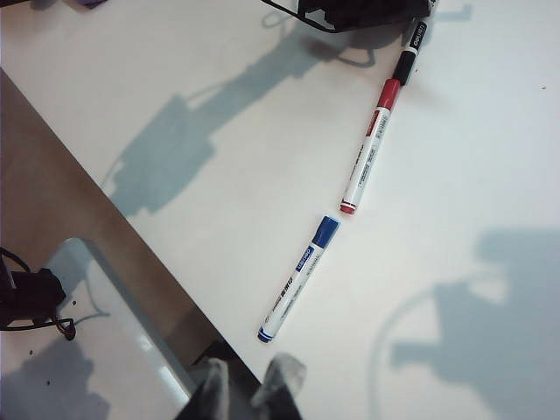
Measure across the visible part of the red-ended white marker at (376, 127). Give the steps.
Real span ≈ 14.5 cm
Edge pixels: (346, 213), (394, 79)
Apparent span = √((394 - 346)² + (213 - 79)²) = 142 px
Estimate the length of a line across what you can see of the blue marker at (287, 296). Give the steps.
Real span ≈ 14.4 cm
Edge pixels: (263, 340), (332, 218)
Apparent span = √((332 - 263)² + (340 - 218)²) = 140 px
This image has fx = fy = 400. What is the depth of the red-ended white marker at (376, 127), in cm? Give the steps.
Distance from the camera = focal length × real span / apparent span = 400 × 14.5 / 142 = 40.8 cm
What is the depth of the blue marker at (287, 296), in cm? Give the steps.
Distance from the camera = focal length × real span / apparent span = 400 × 14.4 / 140 = 41.1 cm
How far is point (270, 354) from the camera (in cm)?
41.6
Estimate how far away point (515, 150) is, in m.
0.370
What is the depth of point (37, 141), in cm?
174.5
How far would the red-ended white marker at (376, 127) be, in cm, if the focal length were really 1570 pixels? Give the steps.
Distance from the camera = focal length × real span / apparent span = 1570 × 14.5 / 142 = 160.3 cm
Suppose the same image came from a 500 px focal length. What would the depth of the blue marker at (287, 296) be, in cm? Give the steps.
Distance from the camera = focal length × real span / apparent span = 500 × 14.4 / 140 = 51.4 cm
